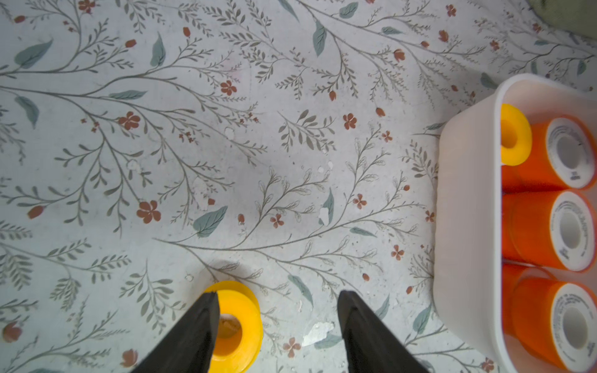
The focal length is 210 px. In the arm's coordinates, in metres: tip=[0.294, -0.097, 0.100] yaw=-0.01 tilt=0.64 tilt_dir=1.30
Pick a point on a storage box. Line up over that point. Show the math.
Storage box: pixel (465, 210)
Where the gripper would land: (265, 262)
Error right in the picture ≈ 0.170 m
Error up in the picture ≈ 0.042 m
Picture right, in the arm's axes = (cos(yaw), sin(yaw)) = (cos(-0.01), sin(-0.01)) = (1.000, -0.010)
Picture up, in the arm's axes = (-sin(yaw), cos(yaw)) = (0.010, 1.000)
Move = error right × picture right + error up × picture up = 0.170 × (1.000, -0.010) + 0.042 × (0.010, 1.000) = (0.170, 0.040) m
Goal = tip + move = (0.294, -0.097) + (0.170, 0.040) = (0.464, -0.057) m
Distance to move = √(0.170² + 0.040²) = 0.175 m
Already lined up (within 0.02 m)? 0.175 ≥ 0.02, so no
